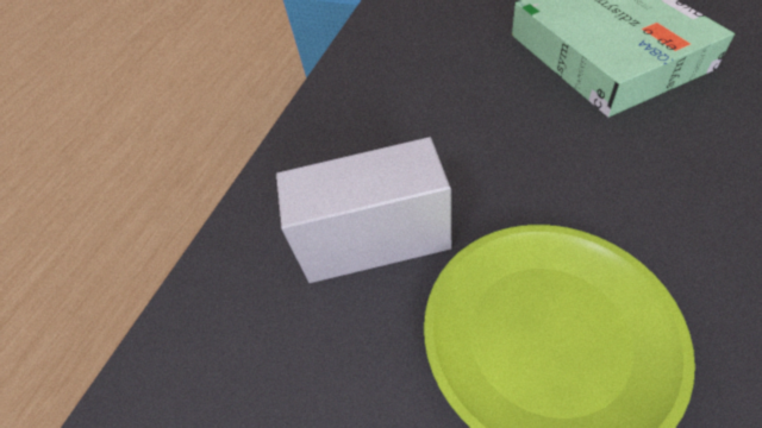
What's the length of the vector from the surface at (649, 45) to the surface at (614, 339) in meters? 0.216
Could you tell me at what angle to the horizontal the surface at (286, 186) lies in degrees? 0
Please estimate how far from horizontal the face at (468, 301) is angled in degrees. 22
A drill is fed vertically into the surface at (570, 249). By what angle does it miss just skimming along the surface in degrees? 64
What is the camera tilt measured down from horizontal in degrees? 53
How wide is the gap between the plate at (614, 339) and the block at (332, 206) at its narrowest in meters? 0.010
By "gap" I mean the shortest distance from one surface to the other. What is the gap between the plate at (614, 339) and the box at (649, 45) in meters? 0.113
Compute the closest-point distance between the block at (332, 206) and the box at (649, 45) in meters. 0.144
